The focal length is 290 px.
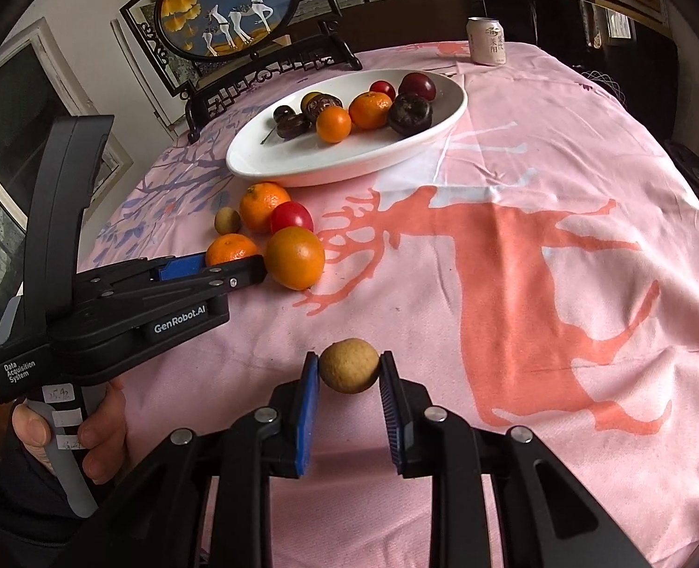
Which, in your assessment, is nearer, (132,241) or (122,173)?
(132,241)

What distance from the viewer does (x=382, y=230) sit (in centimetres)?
18.7

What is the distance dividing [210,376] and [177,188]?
1.090 ft

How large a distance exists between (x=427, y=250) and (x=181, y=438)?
0.504ft

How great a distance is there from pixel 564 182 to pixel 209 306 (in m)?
0.243

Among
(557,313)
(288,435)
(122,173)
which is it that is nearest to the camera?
(288,435)

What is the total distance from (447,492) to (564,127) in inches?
12.45

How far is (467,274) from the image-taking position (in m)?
0.148

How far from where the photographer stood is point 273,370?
151 millimetres

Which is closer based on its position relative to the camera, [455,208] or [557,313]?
[557,313]

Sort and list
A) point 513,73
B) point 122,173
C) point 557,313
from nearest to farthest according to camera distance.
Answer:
point 557,313, point 513,73, point 122,173

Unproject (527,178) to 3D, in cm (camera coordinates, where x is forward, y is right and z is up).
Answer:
(17.2, 13.2, 7.9)

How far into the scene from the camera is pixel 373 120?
0.791 ft

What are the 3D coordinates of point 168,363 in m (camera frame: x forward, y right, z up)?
(0.175, -0.133, -0.058)

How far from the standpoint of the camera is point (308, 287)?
171 millimetres

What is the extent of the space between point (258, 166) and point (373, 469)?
0.919 feet

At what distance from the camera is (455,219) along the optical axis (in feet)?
0.565

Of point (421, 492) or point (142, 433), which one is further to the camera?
point (142, 433)

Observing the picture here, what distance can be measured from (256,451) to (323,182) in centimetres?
18.9

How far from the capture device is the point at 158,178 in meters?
0.448

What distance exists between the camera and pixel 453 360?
0.127 m

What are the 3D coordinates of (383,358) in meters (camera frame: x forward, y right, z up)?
(0.110, 0.014, -0.029)

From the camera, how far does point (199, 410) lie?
5.74 inches
